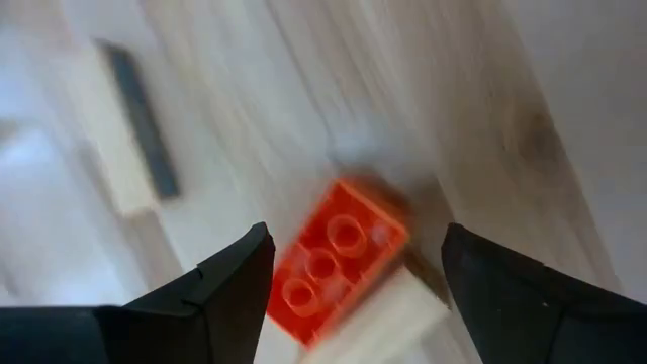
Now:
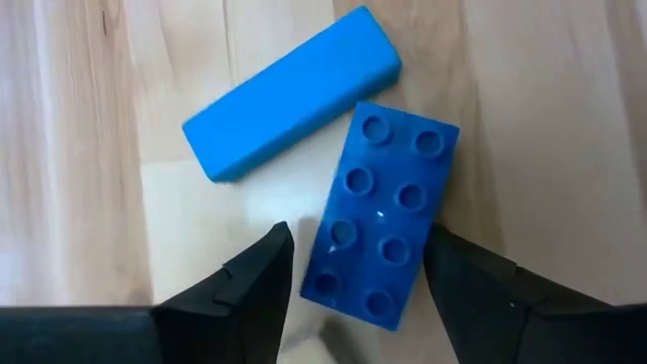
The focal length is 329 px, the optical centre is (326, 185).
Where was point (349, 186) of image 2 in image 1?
moved
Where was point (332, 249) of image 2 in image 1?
moved
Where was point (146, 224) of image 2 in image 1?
[525, 24]
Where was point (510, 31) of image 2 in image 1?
out of view
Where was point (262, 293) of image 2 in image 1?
on the gripper
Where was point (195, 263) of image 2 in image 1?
[611, 42]
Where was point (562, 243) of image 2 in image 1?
out of view
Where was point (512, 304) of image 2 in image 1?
on the gripper
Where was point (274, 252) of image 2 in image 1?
on the gripper
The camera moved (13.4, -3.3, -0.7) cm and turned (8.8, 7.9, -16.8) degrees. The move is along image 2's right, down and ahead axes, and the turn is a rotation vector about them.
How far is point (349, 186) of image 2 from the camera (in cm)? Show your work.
Match in image 1: it moved, so can't triangulate
Depth ≈ 9.4 cm
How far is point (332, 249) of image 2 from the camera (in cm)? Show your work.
Match in image 1: it moved, so can't triangulate
Depth ≈ 9.4 cm
